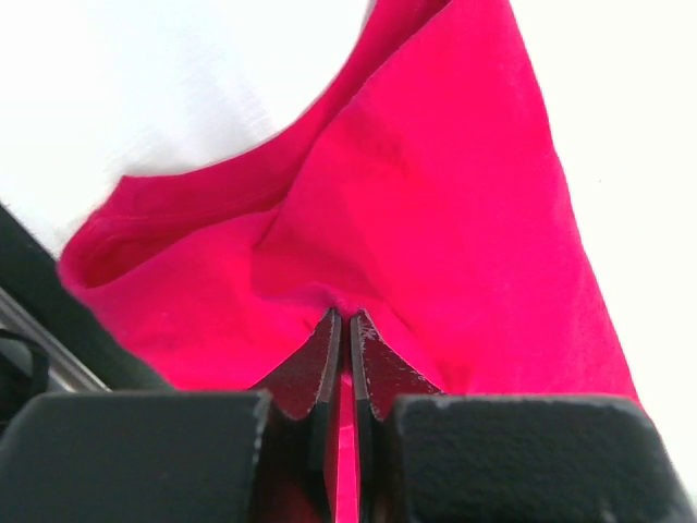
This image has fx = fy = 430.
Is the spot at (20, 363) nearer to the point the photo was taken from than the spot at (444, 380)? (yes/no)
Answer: yes
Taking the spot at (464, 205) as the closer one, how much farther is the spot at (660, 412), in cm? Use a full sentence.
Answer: With the spot at (464, 205) set to zero depth, the spot at (660, 412) sits at 11.1 cm.
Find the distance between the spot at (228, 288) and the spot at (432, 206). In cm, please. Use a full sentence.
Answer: The real-world distance between the spot at (228, 288) and the spot at (432, 206) is approximately 11.1 cm.
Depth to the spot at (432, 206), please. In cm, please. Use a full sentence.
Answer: The spot at (432, 206) is at a depth of 22.2 cm.
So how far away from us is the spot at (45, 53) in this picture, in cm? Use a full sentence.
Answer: The distance from the camera to the spot at (45, 53) comes out to 16.9 cm.
